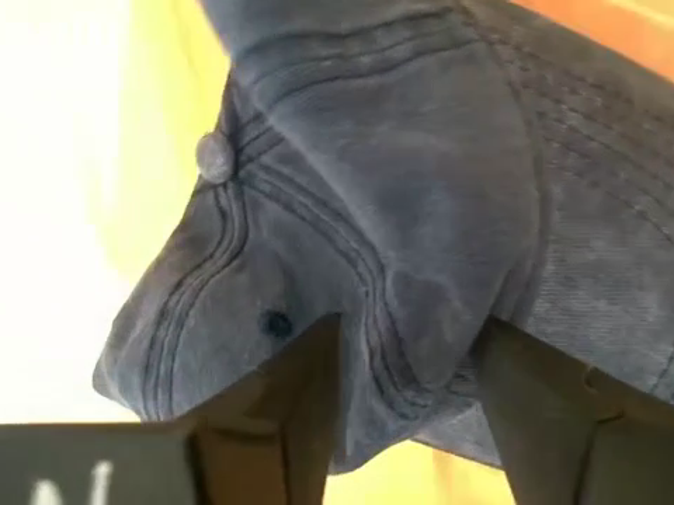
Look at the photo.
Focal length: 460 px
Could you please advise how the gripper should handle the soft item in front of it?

Pinch a fold of the fabric gently but firmly, and lift it slowly so it doesn't slip or snag.

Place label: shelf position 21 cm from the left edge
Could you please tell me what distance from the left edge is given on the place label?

The label gives 21 cm from the left edge.

Please compare the dark blue-grey cap @ column 379, row 211 and pixel column 645, row 399 and say which is nearer to the camera.

pixel column 645, row 399

What distance separates the point @ column 659, row 253 from the camera, in centimeters? Roughly is fine.

10

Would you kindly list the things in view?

Stitched grey-blue fabric item, gripper jaws, yellow-orange surface

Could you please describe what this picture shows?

A close-up from a gripper camera shows a crumpled, dark grey-blue fabric item with stitched seams, resting on a bright yellow-orange surface between two dark jaws.

